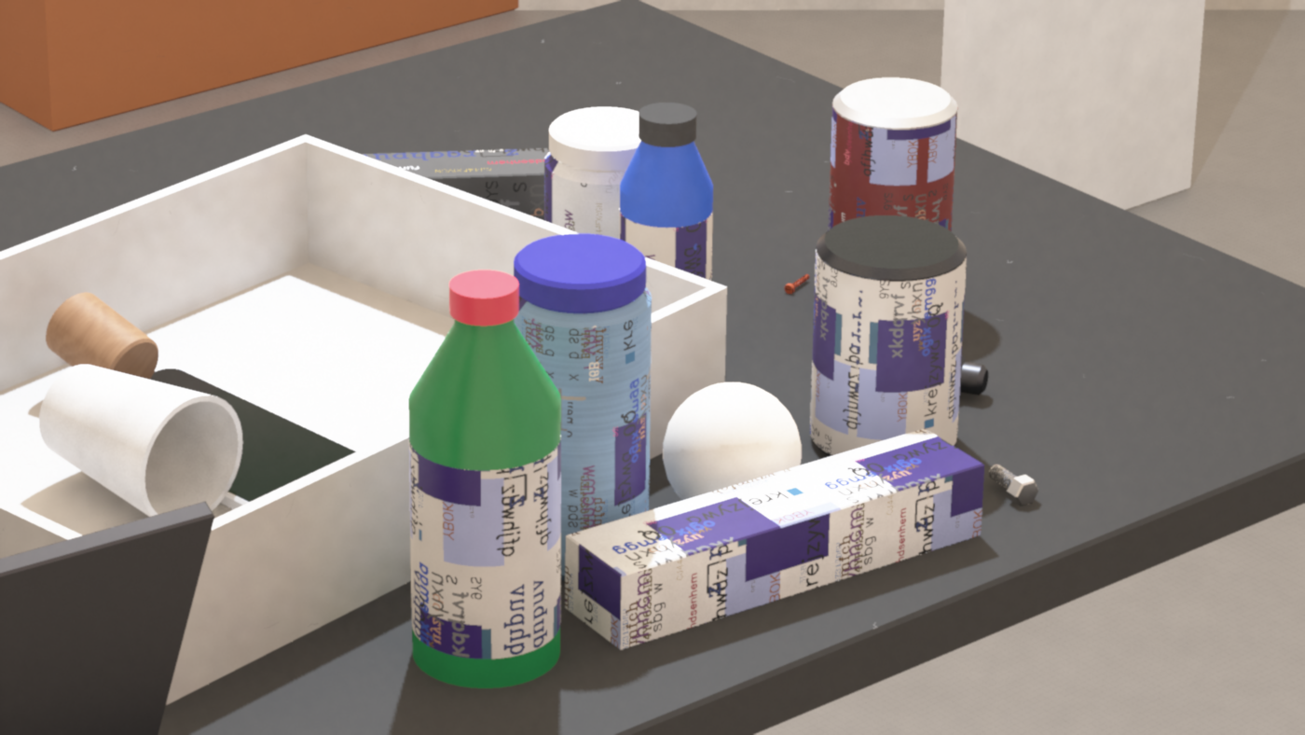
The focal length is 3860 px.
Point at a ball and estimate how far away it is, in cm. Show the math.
Pixel: (728, 439)
Endpoints: (663, 453), (790, 415)
Apparent span = sqrt((790 - 663)^2 + (453 - 415)^2) = 133 px
True span ≈ 6.3 cm
Depth = focal length * true span / apparent span = 3860 * 6.3 / 133 = 182.8 cm
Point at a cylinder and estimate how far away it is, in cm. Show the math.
Pixel: (100, 338)
Endpoints: (87, 364), (123, 317)
Apparent span = sqrt((123 - 87)^2 + (364 - 317)^2) = 59 px
True span ≈ 3.0 cm
Depth = focal length * true span / apparent span = 3860 * 3.0 / 59 = 196.3 cm
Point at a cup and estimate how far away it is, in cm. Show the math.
Pixel: (143, 437)
Endpoints: (39, 420), (236, 470)
Apparent span = sqrt((236 - 39)^2 + (470 - 420)^2) = 203 px
True span ≈ 9.8 cm
Depth = focal length * true span / apparent span = 3860 * 9.8 / 203 = 186.3 cm
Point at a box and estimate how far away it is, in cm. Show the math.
Pixel: (772, 537)
Endpoints: (566, 601), (984, 475)
Apparent span = sqrt((984 - 566)^2 + (601 - 475)^2) = 437 px
True span ≈ 21.5 cm
Depth = focal length * true span / apparent span = 3860 * 21.5 / 437 = 189.9 cm
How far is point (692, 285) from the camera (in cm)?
193.9
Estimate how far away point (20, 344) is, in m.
1.981
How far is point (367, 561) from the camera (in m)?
1.780
